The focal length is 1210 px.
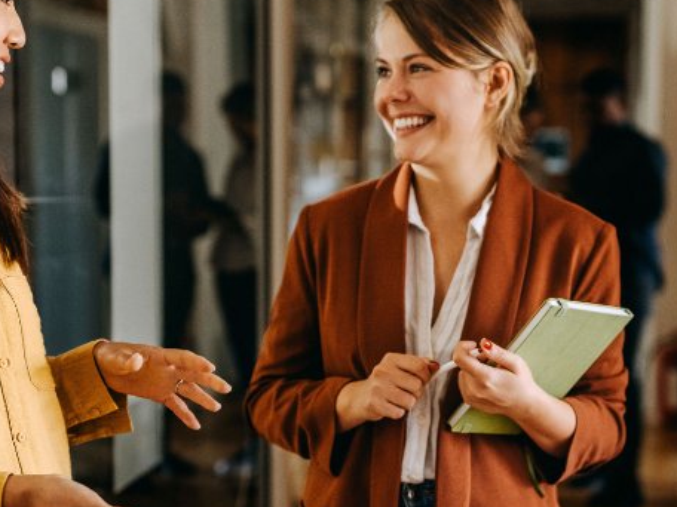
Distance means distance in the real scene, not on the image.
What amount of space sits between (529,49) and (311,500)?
698mm

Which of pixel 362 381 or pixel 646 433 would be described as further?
pixel 646 433

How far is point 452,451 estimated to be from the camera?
1568 millimetres

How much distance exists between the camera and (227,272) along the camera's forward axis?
9.79ft

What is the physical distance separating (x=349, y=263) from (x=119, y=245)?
2.43 feet

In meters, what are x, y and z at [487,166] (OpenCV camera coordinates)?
(0.21, -0.12, 1.69)

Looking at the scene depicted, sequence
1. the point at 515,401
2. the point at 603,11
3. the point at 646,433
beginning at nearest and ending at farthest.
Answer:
1. the point at 515,401
2. the point at 646,433
3. the point at 603,11

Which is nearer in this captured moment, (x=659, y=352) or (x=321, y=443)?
(x=321, y=443)

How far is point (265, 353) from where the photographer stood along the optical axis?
5.66 ft

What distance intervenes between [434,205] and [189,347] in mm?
1178

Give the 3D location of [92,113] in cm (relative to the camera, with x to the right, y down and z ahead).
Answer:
(-43, -24, 210)

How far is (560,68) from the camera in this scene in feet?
44.5

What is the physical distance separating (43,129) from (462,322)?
2.44ft

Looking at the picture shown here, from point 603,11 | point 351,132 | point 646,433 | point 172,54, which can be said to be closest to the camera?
point 172,54

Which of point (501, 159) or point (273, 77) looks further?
point (273, 77)

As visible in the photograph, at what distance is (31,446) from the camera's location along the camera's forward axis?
129 centimetres

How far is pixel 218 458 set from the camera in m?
2.87

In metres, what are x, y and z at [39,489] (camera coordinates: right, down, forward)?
(-0.27, 0.21, 1.09)

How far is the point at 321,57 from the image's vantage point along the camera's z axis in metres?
4.55

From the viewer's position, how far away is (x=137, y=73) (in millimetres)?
2357

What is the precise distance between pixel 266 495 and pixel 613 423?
5.71ft

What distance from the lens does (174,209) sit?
8.59 ft

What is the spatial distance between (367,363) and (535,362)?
236 mm
